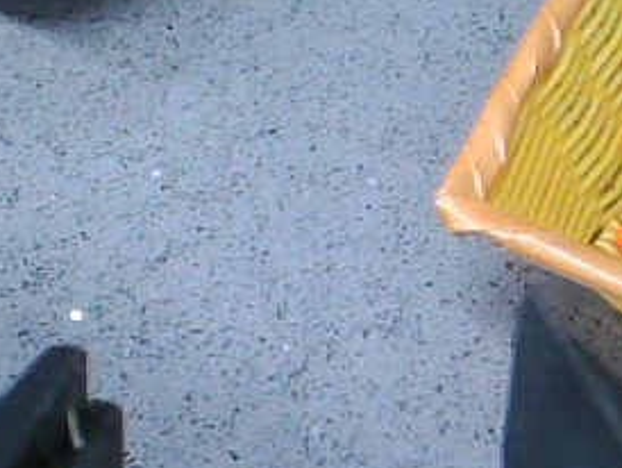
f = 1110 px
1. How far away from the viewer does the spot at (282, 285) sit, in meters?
roughly 0.38 m
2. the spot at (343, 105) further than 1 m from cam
no
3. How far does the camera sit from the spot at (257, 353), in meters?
roughly 0.37 m
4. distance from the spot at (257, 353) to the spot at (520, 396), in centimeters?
roughly 26 cm
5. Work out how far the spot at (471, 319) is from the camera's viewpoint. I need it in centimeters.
roughly 37 cm
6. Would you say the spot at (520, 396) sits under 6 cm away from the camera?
no
